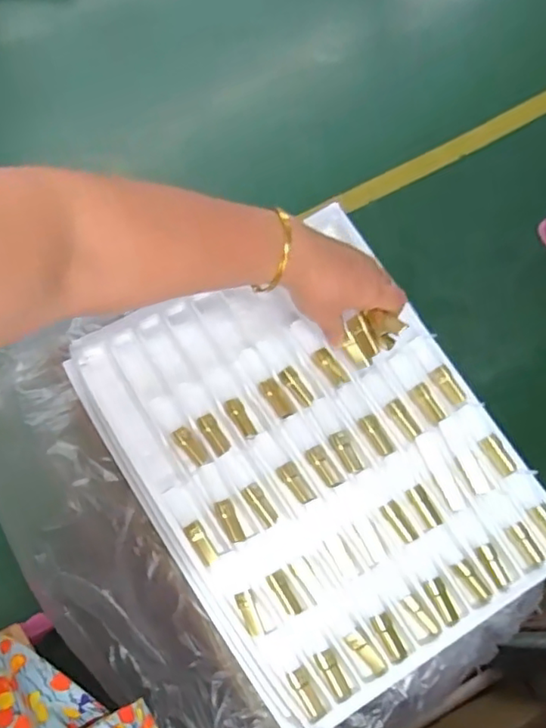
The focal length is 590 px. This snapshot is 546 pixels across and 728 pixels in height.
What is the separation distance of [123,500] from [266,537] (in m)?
0.153

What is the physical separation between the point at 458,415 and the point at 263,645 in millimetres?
284

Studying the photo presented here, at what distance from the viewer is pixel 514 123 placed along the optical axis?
1461 millimetres

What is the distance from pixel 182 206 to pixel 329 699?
0.389m

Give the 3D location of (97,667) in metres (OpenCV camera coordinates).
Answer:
(-0.170, 0.297, 0.500)

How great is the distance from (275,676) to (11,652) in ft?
0.751

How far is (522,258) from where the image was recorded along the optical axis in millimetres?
1318

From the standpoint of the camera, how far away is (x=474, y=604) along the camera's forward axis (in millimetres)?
509

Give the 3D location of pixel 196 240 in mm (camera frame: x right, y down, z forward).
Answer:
(-52, -69, 389)

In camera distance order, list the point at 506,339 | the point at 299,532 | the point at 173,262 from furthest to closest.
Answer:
1. the point at 506,339
2. the point at 299,532
3. the point at 173,262

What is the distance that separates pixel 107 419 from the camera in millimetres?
532

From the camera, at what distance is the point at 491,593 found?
514 mm

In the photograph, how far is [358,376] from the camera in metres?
0.574

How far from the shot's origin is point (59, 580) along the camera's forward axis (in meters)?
0.528

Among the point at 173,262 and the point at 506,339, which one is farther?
the point at 506,339

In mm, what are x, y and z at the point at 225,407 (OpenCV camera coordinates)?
(-47, 48, 542)

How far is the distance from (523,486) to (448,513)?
0.080m

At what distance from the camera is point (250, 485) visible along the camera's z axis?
20.12 inches

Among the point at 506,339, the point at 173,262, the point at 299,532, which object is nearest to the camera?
the point at 173,262

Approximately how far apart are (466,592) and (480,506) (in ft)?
0.263

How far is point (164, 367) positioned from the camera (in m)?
0.550

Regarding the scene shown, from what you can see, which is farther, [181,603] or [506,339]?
[506,339]

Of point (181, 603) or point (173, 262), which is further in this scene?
point (181, 603)
